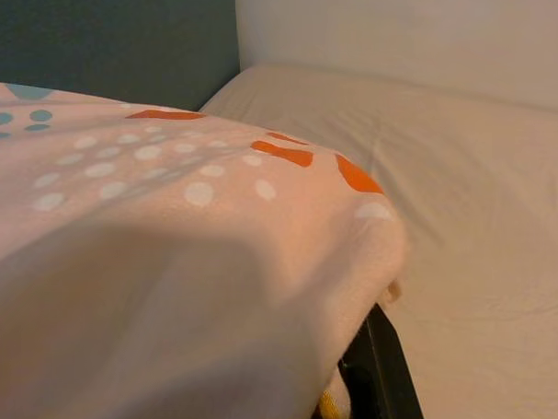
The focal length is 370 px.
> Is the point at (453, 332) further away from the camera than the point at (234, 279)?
Yes.
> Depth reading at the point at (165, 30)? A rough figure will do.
23 inches.
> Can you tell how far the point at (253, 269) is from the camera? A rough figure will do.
3 inches.
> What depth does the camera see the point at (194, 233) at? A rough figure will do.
3 inches.
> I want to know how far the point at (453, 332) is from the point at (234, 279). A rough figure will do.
16 inches.
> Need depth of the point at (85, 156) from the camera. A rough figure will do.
4 inches.
